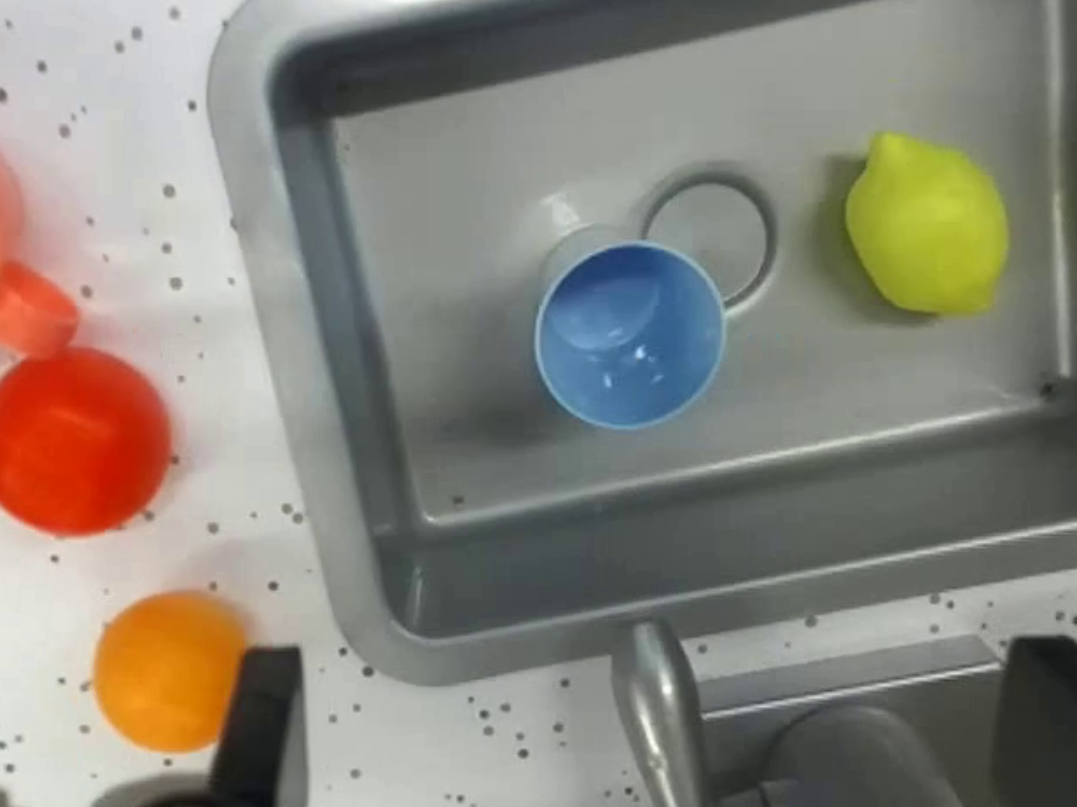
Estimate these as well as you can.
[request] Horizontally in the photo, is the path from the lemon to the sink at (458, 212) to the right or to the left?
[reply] Left
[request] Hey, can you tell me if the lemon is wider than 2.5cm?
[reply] Yes
